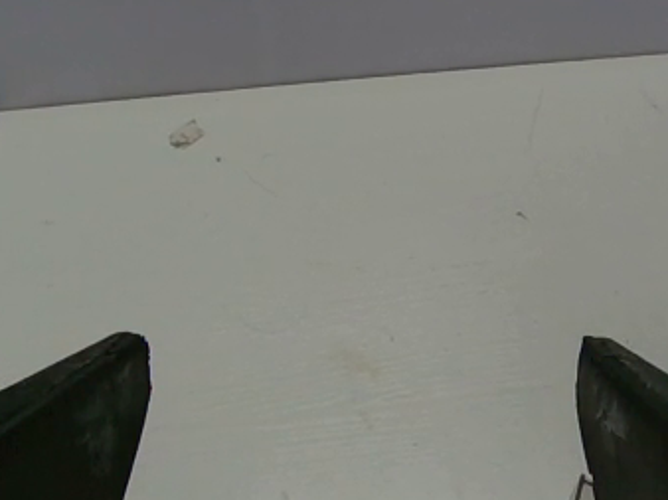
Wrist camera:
For this image, determine the depth of the surface at column 417, row 331. Answer in a sentence.
Answer:
I'd say 19.5 in.
how far away is the surface at column 216, row 115 from the surface at column 133, row 392
Tell me briefly.
Answer:
approx 20.1 in
Would you say the surface at column 360, row 419 or the surface at column 168, row 263 is farther from the camera? Answer in a sentence.
Answer:
The more distant is the surface at column 168, row 263.
distance from camera to the surface at column 216, row 115? Tell me briefly.
Answer:
Maybe 25.0 in.
Next, the distance between the surface at column 360, row 419 and the surface at column 204, row 325. Tell me briefly.
Answer:
Best guess: 4.8 in.
how much deeper in the frame is the surface at column 502, row 257 than the surface at column 133, row 392
Tell me briefly.
Answer:
Approximately 15.1 in.
Estimate the true distance between the surface at column 168, row 263 and the surface at column 502, row 257. Answer in a sentence.
Answer:
I get 9.0 in.
